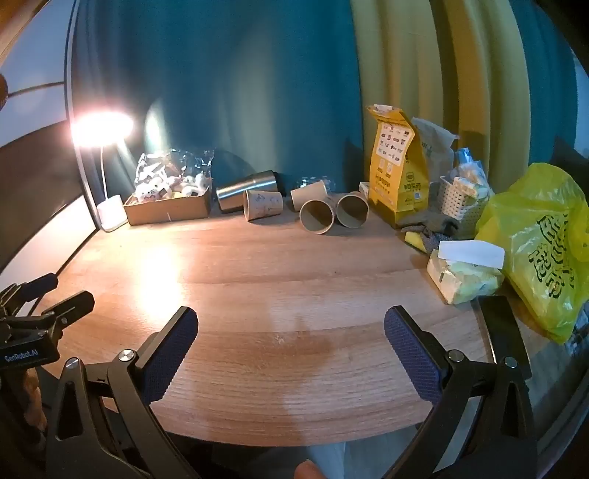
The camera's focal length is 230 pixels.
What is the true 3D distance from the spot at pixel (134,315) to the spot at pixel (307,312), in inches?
10.9 inches
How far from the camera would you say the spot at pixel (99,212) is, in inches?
20.2 inches
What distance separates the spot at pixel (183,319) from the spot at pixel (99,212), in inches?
27.7 inches
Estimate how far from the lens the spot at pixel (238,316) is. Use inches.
12.0 inches
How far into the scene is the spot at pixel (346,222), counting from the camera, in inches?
19.3 inches
